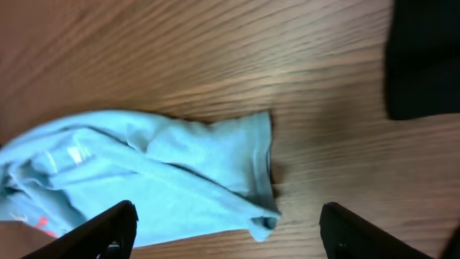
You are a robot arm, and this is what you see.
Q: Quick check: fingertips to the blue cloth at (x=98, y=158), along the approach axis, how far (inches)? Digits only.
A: 7.4
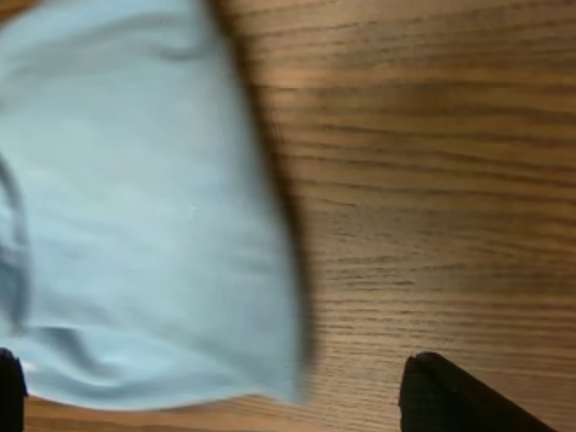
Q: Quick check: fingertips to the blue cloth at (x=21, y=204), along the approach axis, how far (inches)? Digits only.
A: 6.0
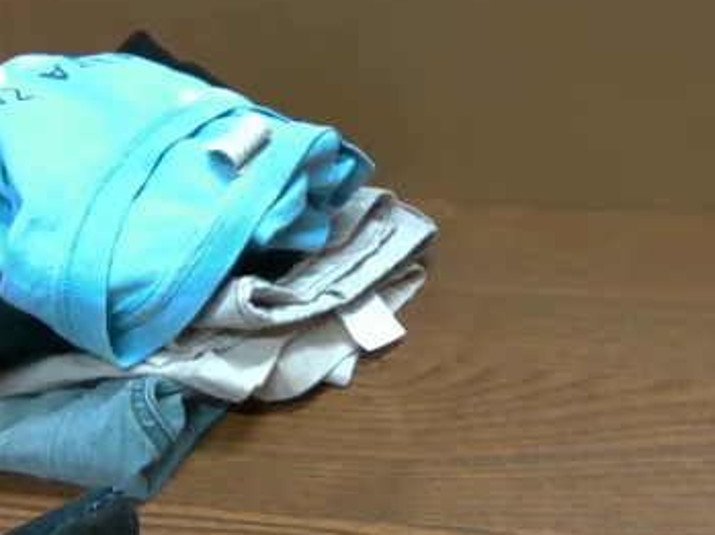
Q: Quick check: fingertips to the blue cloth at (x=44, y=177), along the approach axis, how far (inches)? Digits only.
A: 8.5
